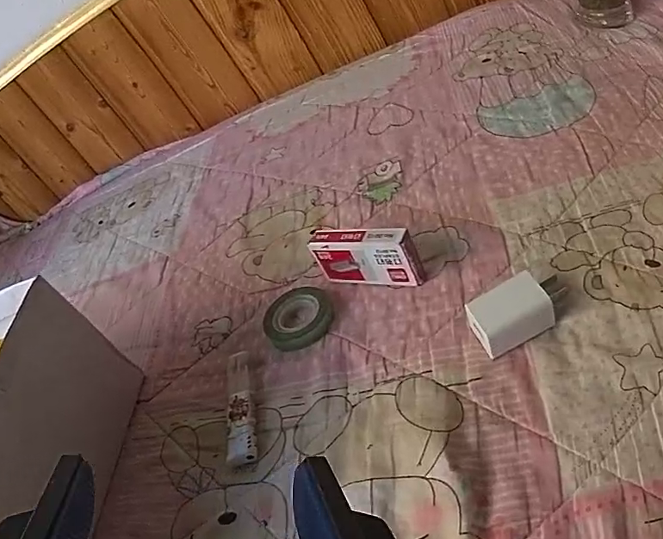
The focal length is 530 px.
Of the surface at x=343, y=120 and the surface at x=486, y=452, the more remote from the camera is the surface at x=343, y=120.
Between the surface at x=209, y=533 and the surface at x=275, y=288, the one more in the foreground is the surface at x=209, y=533.
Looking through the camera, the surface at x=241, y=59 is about 25 inches away.
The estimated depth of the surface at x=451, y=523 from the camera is 9 inches.
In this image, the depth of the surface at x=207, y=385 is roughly 14 inches.
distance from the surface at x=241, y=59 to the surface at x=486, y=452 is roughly 22 inches
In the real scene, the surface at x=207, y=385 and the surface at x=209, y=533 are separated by 4 inches, point to point.
